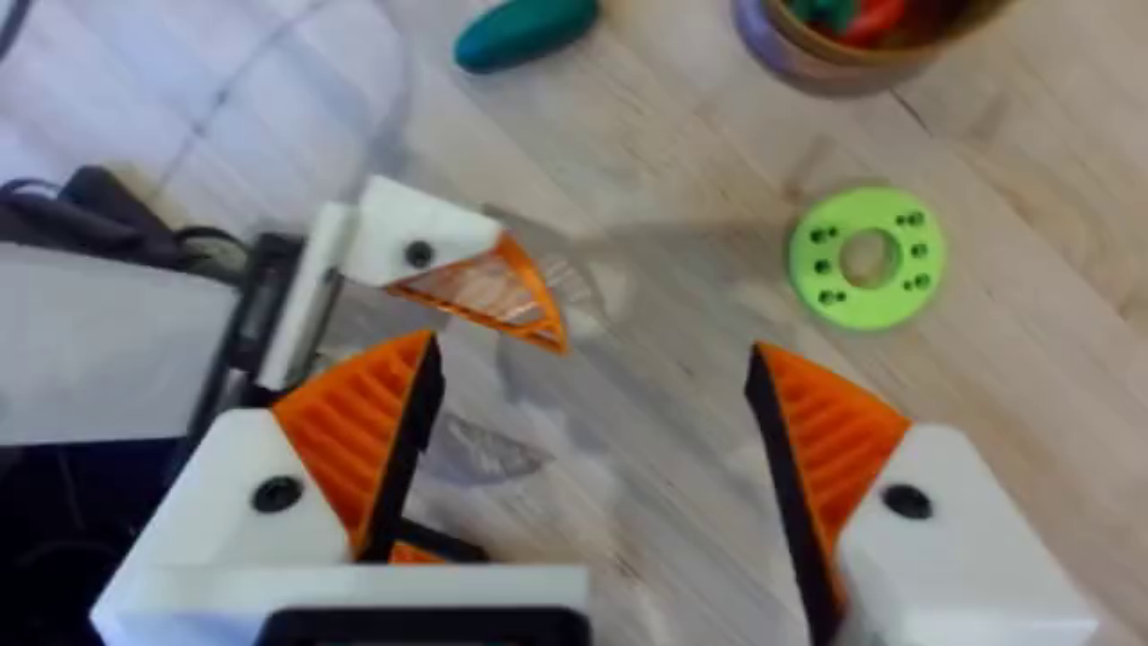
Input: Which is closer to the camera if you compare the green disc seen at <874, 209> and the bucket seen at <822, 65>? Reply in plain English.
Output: In the comparison between the green disc seen at <874, 209> and the bucket seen at <822, 65>, the closer to the camera is the bucket.
